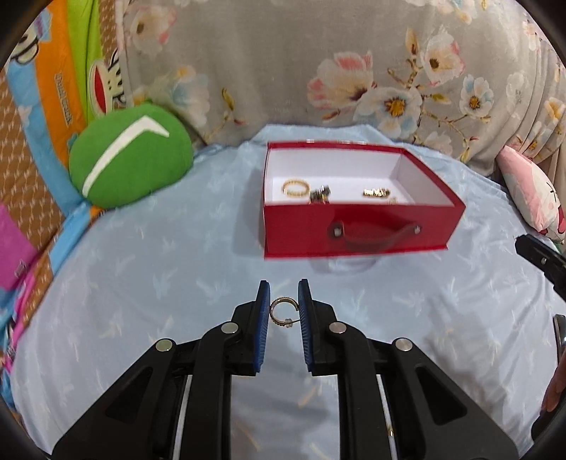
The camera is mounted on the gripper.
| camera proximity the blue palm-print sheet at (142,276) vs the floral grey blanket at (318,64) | the blue palm-print sheet |
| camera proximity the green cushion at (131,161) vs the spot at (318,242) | the spot at (318,242) |
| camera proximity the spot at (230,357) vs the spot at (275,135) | the spot at (230,357) |
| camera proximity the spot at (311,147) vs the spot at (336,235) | the spot at (336,235) |
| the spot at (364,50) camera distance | 14.9 in |
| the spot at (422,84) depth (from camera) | 16.4 in |
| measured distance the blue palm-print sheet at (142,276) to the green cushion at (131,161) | 12.1 in |
